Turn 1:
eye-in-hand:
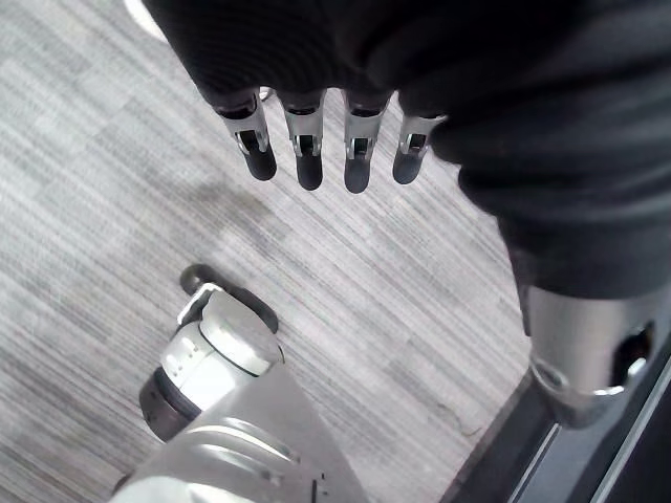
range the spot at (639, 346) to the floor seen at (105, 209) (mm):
618
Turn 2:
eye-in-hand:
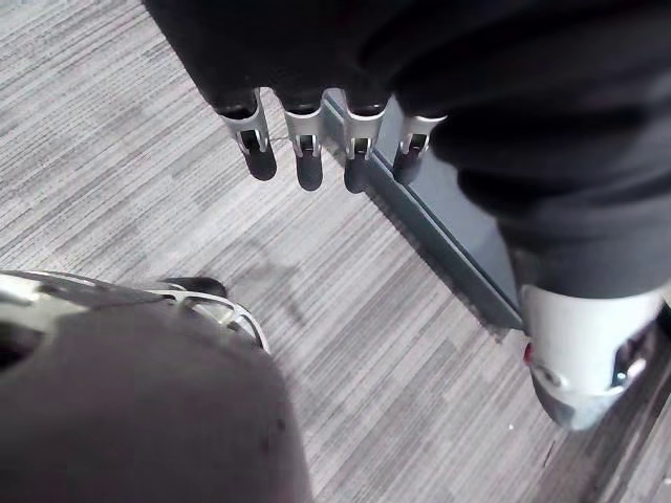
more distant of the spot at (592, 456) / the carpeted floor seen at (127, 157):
spot at (592, 456)
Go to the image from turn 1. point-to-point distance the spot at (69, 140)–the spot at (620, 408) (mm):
1003
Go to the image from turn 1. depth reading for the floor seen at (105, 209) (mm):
496
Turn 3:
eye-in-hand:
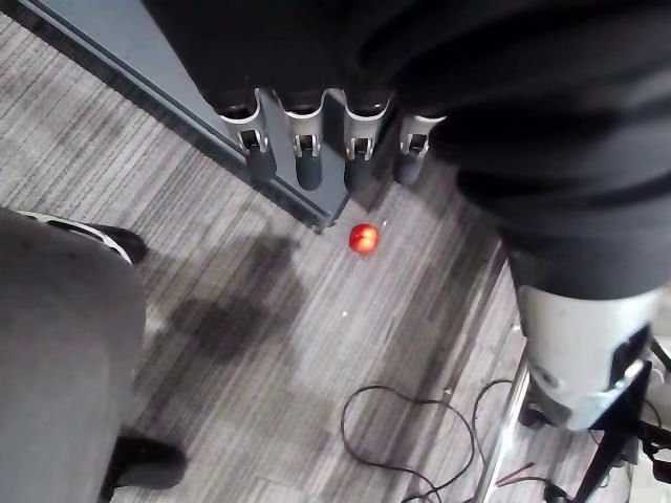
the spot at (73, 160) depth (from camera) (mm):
502
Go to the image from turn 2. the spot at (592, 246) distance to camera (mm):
73
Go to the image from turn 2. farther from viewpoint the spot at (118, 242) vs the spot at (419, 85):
spot at (118, 242)
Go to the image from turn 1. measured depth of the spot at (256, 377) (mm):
254
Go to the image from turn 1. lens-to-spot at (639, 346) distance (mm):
70
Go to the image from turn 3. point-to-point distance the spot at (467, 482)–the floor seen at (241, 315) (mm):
733
